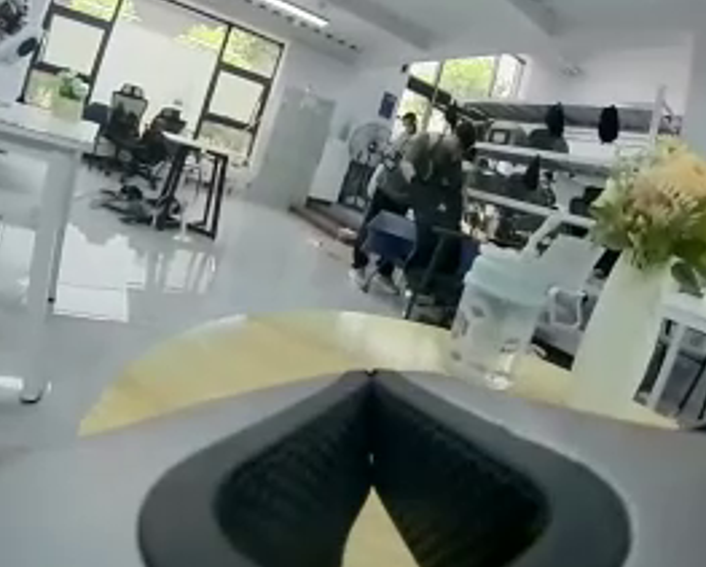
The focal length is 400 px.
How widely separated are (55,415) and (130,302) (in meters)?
0.960

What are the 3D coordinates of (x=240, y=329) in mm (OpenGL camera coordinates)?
(-130, -55, -474)

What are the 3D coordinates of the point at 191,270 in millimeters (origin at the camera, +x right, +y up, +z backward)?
(-1132, 66, -2791)

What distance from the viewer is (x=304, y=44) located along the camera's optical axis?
498.0cm

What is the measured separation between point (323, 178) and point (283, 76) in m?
1.586

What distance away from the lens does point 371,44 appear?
496.2cm

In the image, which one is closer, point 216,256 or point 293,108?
point 216,256

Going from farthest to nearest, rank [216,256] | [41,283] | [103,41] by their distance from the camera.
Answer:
[103,41] > [216,256] > [41,283]

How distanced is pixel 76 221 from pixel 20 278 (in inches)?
42.41

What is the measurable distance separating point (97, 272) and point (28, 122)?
1.525 metres

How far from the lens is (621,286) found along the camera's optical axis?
379 millimetres

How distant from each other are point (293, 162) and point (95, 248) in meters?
3.484

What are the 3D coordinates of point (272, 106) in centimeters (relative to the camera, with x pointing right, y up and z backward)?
(-116.4, 244.1, -522.1)

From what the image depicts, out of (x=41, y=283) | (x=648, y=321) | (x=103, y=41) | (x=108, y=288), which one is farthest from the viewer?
(x=103, y=41)

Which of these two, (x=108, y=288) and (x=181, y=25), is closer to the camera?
(x=108, y=288)

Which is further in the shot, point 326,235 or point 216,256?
point 326,235

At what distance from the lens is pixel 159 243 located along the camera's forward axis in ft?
9.956

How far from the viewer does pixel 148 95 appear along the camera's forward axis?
4.816 metres

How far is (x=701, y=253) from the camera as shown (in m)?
0.307

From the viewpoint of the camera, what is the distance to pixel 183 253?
3.016 meters

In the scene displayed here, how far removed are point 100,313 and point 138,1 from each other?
4.710 metres

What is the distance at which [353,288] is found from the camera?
3.445 m

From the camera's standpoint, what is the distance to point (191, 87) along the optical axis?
4969 millimetres
